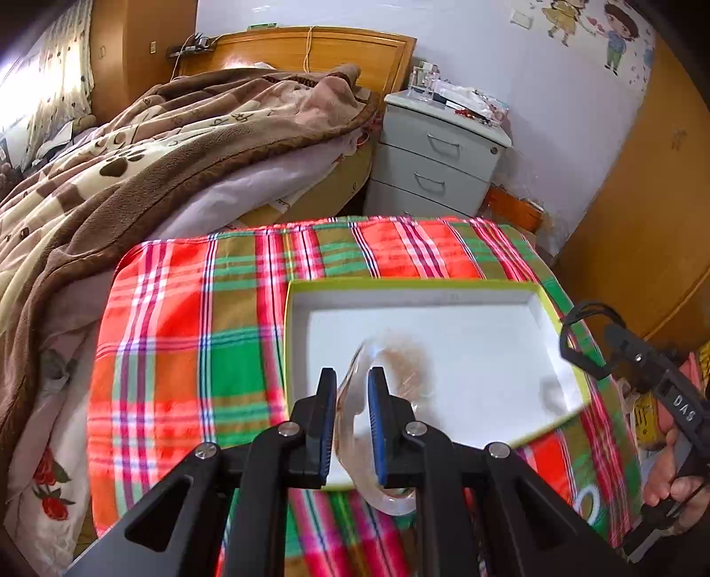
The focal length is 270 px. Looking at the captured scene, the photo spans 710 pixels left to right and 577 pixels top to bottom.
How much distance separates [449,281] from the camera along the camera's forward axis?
0.245 metres

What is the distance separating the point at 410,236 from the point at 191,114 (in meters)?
0.846

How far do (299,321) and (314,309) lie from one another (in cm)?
1.8

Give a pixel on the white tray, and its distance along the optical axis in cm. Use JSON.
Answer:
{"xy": [444, 320], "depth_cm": 25.0}

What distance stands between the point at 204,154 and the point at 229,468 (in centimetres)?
50.3

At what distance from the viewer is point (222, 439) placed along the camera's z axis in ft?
0.527

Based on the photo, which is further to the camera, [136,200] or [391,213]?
[391,213]

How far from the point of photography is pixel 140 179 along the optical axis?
30.1 cm

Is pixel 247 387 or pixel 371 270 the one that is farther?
pixel 371 270

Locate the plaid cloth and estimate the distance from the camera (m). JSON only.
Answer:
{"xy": [187, 337], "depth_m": 0.198}

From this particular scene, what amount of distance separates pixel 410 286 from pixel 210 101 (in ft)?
3.220

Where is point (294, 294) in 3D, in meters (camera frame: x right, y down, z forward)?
(-0.046, -0.009, 0.219)

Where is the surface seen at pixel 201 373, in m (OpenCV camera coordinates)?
(-0.116, 0.052, 0.185)

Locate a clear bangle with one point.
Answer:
(386,497)

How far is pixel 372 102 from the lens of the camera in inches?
26.53

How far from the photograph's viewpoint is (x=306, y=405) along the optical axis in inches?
3.50

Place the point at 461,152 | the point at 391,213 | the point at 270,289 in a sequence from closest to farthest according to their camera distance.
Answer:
1. the point at 270,289
2. the point at 461,152
3. the point at 391,213

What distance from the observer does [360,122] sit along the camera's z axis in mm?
592

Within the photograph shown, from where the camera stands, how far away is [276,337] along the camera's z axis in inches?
8.50

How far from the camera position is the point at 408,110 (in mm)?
647
